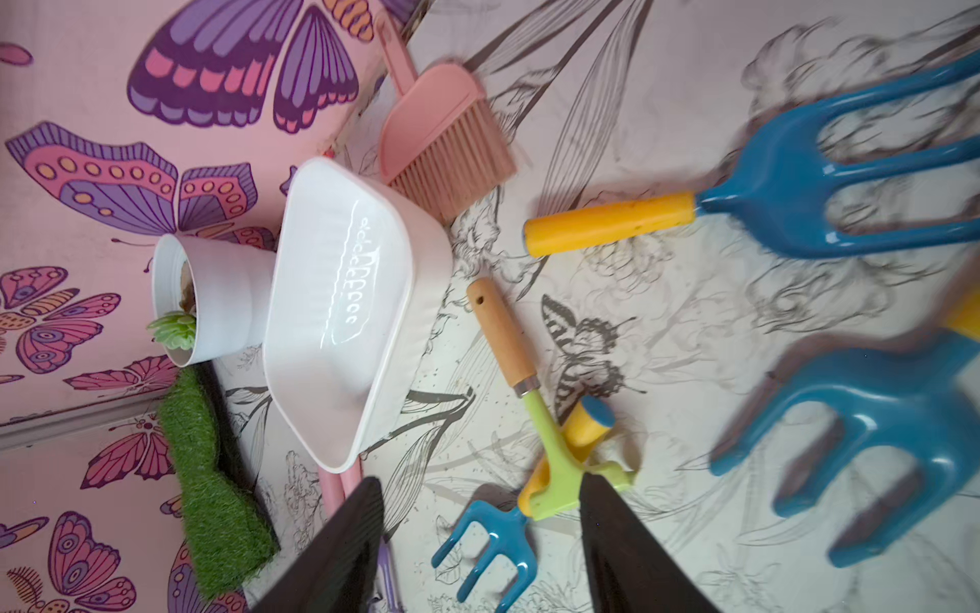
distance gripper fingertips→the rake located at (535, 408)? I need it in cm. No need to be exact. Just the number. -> 15
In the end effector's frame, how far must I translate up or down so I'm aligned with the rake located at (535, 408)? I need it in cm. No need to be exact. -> 8 down
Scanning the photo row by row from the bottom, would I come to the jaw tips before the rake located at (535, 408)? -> yes
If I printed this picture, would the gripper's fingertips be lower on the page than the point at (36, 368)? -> yes
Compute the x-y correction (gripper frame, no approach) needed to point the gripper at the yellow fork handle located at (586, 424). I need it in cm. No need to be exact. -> 7 right / 8 down
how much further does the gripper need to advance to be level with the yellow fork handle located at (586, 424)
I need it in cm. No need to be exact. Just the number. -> 10
